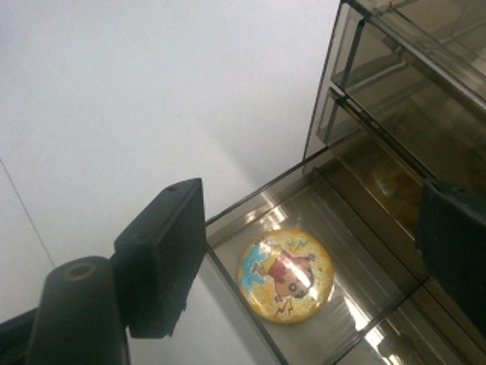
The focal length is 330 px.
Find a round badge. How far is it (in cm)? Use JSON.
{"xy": [286, 269], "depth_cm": 15.0}
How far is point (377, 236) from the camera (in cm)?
16.0
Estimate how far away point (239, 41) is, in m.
0.244
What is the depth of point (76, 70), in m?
0.218
